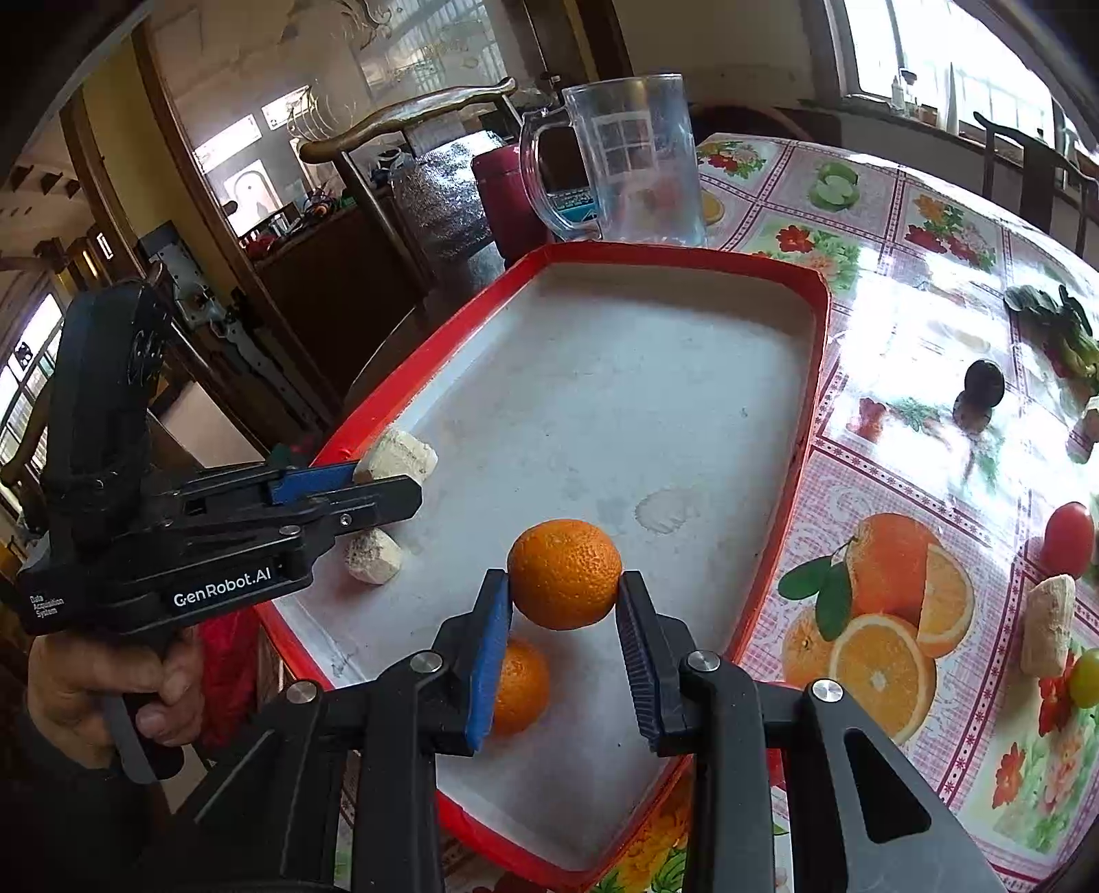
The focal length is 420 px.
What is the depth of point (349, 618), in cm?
16.5
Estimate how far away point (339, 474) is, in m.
0.18
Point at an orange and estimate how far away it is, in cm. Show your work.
Pixel: (562, 565)
Opposite edges: (508, 574), (619, 574)
Size in pixels = 619 − 508 = 111 px
Physical size ≈ 3.2 cm
Depth = focal length × physical size ÷ size in pixels = 420 × 3.2 ÷ 111 = 12.1 cm
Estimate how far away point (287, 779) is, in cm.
4.2
